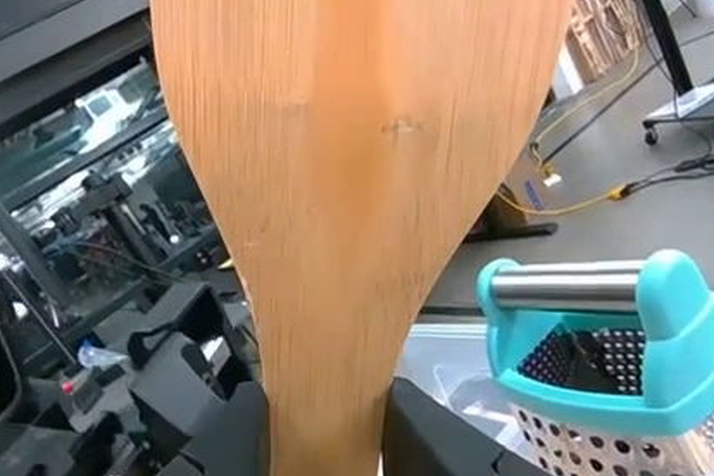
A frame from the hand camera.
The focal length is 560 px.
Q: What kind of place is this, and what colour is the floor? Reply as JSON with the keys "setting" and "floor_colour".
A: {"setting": "indoor workshop or lab", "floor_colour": "grey"}
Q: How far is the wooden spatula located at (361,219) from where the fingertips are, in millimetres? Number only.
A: 37
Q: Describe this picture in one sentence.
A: A dark gripper holds a flat wooden utensil up close to the camera, with a teal and metal grater to the right and a cluttered workspace behind.
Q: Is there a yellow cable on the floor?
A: Yes, towards the upper right.
